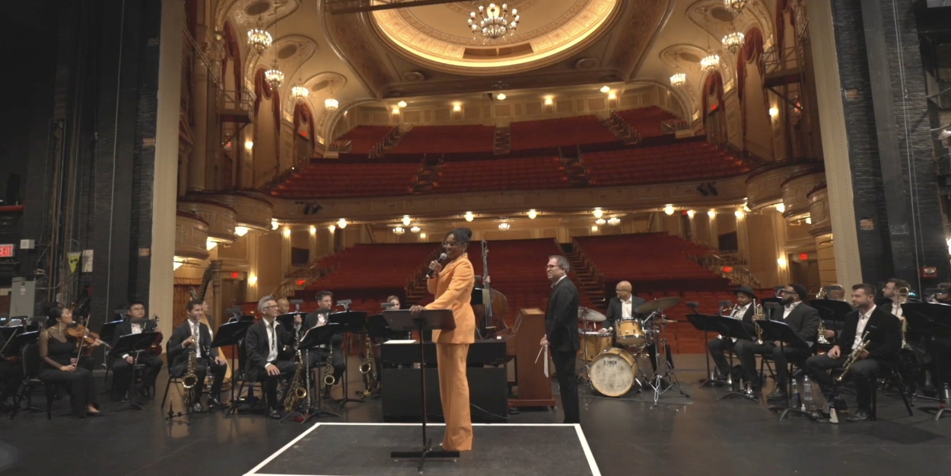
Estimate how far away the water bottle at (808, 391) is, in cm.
485.0
